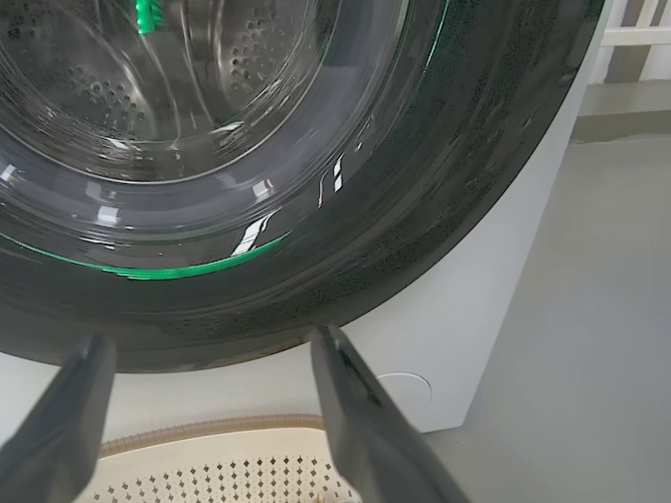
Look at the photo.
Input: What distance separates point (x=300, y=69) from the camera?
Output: Approximately 32.5 cm
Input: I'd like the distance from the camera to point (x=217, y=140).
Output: Approximately 34.1 cm
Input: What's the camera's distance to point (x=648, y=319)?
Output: Approximately 79.1 cm
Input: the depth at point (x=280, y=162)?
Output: Approximately 34.7 cm
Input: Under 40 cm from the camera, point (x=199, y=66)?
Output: Yes
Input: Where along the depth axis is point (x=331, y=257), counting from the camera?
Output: Approximately 33.5 cm
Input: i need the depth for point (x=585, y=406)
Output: Approximately 64.2 cm
